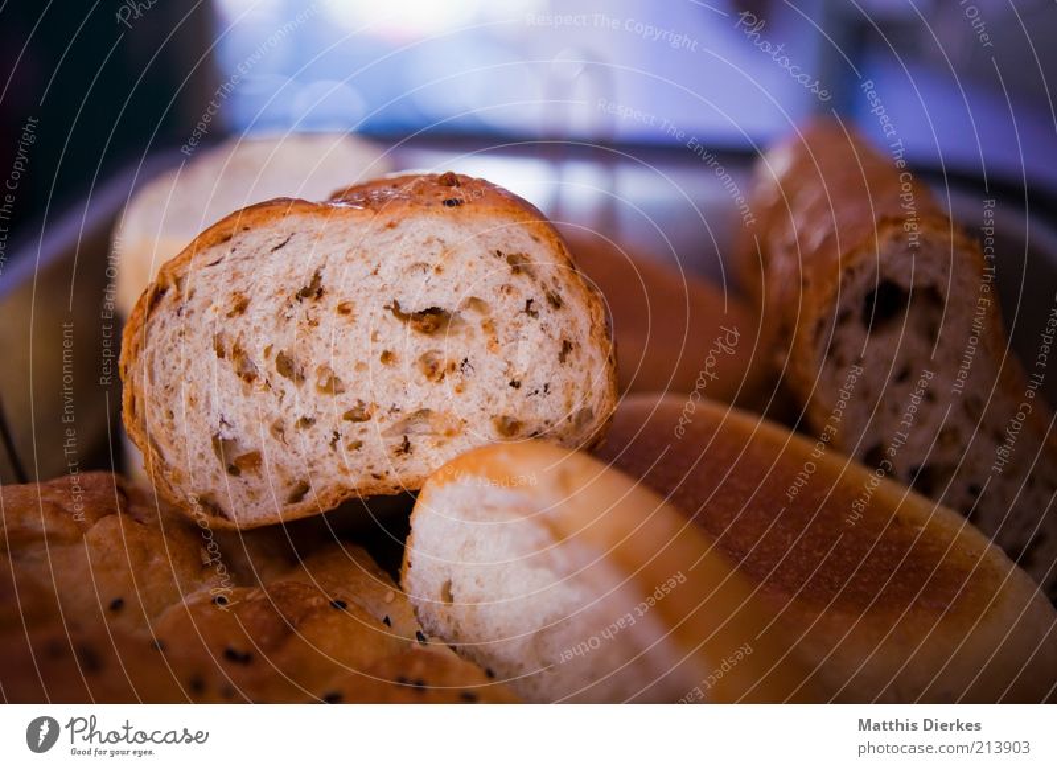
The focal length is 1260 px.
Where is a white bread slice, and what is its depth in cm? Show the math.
Location: (360, 348)
Endpoints: (126, 399), (597, 296)
Span in the image = sqrt((597 - 126)**2 + (399 - 296)**2) = 482 px
True span ~ 10.5 cm
Depth = focal length * true span / span in the image = 1260 * 10.5 / 482 = 27.4 cm
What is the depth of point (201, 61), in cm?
27.4
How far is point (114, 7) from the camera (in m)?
0.272
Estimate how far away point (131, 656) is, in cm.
25.7
